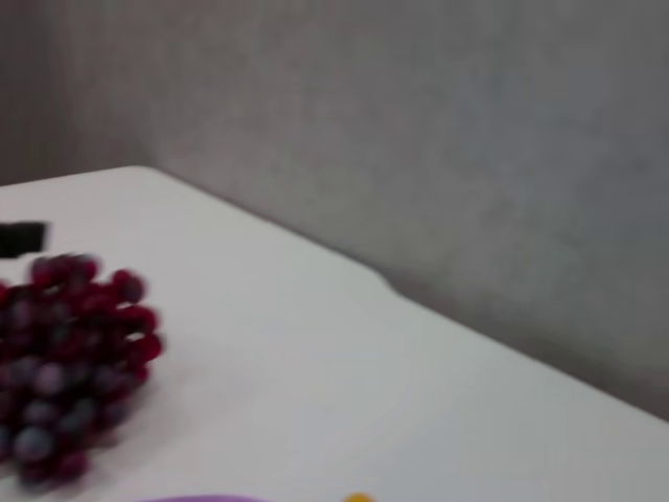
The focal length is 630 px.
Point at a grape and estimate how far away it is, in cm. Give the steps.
Pixel: (66, 361)
Opposite edges: (82, 254), (82, 475)
Apparent span = 475 - 254 = 221 px
Physical span ~ 13.0 cm
Distance = focal length * physical span / apparent span = 630 * 13.0 / 221 = 37.1 cm
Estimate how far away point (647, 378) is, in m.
0.514
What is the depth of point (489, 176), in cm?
56.2
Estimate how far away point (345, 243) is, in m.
0.690
